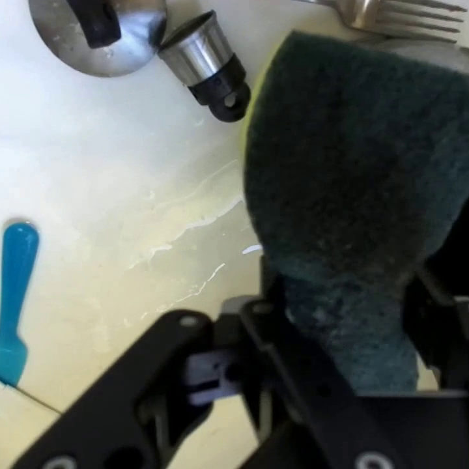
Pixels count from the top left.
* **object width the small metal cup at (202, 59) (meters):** 0.036
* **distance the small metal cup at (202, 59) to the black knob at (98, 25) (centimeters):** 5.9
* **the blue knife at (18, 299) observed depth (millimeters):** 347
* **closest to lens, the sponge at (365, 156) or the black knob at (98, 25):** sponge
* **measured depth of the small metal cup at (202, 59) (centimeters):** 27.3
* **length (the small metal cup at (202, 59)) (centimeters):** 6.3
